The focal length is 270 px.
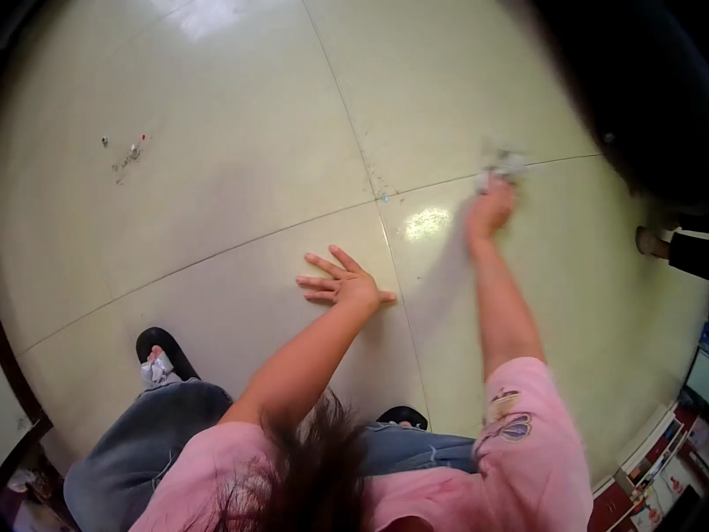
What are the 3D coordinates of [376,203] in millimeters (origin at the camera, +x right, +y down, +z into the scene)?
(36, -102, 438)

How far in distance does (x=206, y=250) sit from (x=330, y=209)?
0.769ft

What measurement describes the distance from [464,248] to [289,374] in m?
0.35

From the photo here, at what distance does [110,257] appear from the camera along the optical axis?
0.41 metres

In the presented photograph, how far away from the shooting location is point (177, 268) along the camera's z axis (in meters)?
0.44

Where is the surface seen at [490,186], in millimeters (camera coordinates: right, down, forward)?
(240, -142, 425)

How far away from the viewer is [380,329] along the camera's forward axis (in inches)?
19.62

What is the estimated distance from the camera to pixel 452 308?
1.547 ft

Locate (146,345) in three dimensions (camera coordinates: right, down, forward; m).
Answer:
(-0.424, 0.158, 0.420)

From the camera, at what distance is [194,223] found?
1.394 ft

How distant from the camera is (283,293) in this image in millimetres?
456

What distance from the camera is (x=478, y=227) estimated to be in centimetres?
41.1

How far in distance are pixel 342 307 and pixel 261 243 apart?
0.19 m

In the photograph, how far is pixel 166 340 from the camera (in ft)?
1.43

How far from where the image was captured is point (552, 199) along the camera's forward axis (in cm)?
43.4
